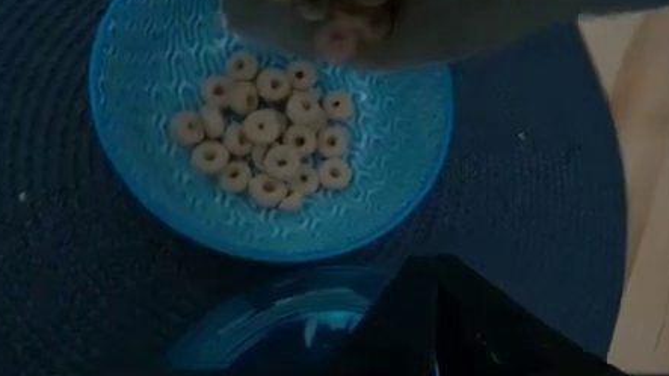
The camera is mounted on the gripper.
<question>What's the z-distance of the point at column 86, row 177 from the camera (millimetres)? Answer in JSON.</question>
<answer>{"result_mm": 204}</answer>
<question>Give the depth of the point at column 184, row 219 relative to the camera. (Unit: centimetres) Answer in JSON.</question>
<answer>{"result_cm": 15.9}</answer>
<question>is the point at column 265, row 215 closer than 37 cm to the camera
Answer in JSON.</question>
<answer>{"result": true}</answer>
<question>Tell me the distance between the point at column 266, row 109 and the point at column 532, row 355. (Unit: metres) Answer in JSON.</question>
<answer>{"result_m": 0.137}</answer>
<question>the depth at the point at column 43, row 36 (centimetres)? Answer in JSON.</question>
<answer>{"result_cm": 21.2}</answer>
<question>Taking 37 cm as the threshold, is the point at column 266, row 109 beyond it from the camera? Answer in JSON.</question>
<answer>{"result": false}</answer>
